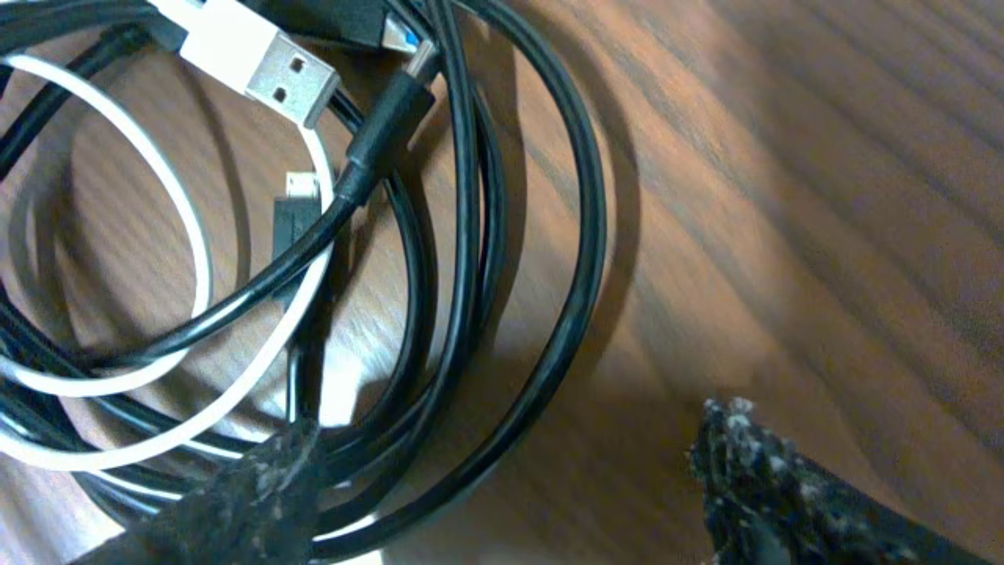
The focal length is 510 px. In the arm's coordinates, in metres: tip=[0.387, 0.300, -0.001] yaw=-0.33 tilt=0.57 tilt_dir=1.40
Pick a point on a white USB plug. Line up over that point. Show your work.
White USB plug: pixel (239, 47)
Where the gripper would land: (496, 465)
Error right in the picture ≈ -0.043 m
Error up in the picture ≈ 0.074 m
Picture right, in the arm's axes = (cos(yaw), sin(yaw)) = (cos(-0.33), sin(-0.33)) = (0.946, -0.324)
Picture up, in the arm's axes = (-sin(yaw), cos(yaw)) = (0.324, 0.946)
Move = error right × picture right + error up × picture up = -0.043 × (0.946, -0.324) + 0.074 × (0.324, 0.946) = (-0.017, 0.084) m
New position = tip + move = (0.387, 0.300) + (-0.017, 0.084) = (0.370, 0.384) m
Length of the move = √((-0.017)² + 0.084²) = 0.086 m
Already lined up (within 0.02 m)? 0.086 ≥ 0.02, so no
